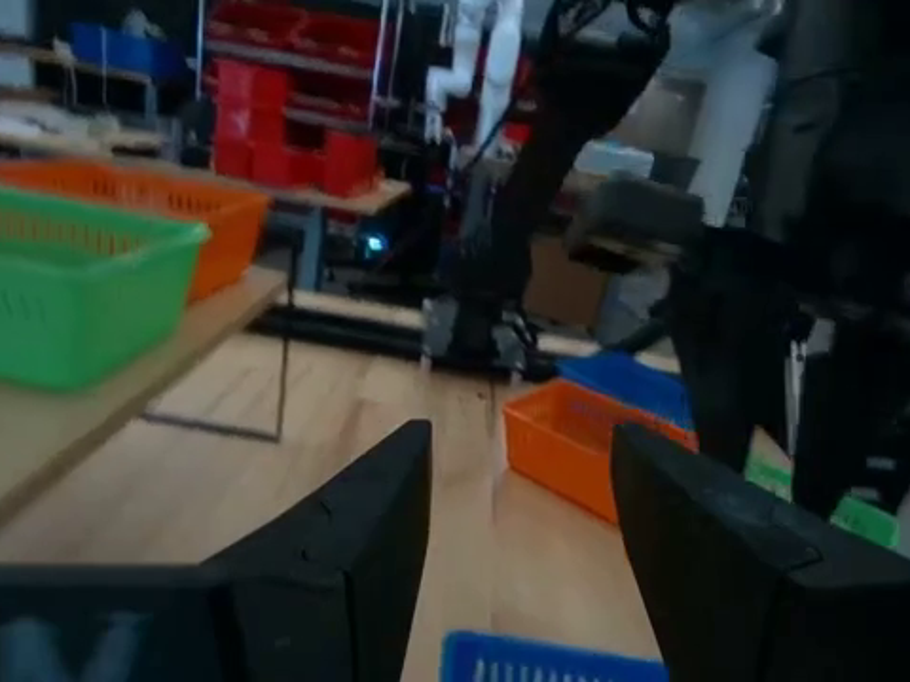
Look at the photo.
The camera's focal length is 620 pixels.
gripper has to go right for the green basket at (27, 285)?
no

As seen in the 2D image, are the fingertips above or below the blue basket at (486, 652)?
above

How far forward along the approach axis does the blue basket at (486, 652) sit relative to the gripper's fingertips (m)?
0.13m

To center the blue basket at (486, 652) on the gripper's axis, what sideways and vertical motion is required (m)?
left: 0.01m / down: 0.18m

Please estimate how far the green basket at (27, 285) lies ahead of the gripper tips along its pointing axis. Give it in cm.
13cm

